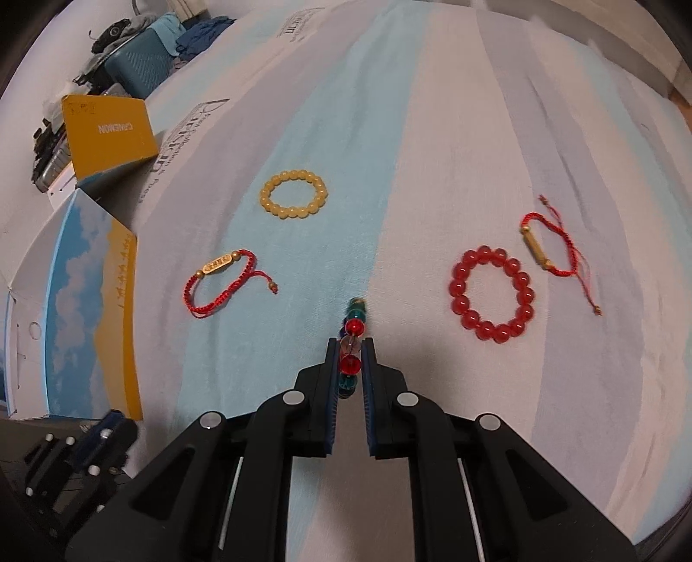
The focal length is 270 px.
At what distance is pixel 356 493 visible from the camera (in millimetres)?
147

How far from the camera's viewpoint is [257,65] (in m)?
0.426

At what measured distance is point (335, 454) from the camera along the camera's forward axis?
0.526 feet

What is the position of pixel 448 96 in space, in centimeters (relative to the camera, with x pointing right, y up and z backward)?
(13.5, 26.3, -29.5)

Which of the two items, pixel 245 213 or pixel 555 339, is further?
pixel 245 213

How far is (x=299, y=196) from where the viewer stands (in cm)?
24.2

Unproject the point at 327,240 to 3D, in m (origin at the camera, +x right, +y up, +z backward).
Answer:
(-0.022, 0.034, -0.221)

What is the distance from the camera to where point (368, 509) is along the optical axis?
0.141m

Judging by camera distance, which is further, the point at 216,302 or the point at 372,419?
the point at 216,302

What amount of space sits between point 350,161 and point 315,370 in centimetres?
22.5

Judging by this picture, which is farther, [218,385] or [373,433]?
[218,385]

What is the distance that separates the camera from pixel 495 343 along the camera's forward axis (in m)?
0.173

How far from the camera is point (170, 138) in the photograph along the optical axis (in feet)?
1.153

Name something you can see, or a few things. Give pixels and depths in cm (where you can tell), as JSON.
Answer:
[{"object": "multicoloured bead bracelet", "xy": [354, 327]}, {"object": "yellow bead bracelet", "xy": [294, 193]}, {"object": "red bead bracelet", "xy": [492, 294]}, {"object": "gold tag", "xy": [217, 264], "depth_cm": 21.6}]

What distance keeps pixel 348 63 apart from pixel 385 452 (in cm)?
53.3

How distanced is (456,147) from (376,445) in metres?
0.289

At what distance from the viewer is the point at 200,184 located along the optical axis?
0.901 ft

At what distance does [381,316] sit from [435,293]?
0.144 feet
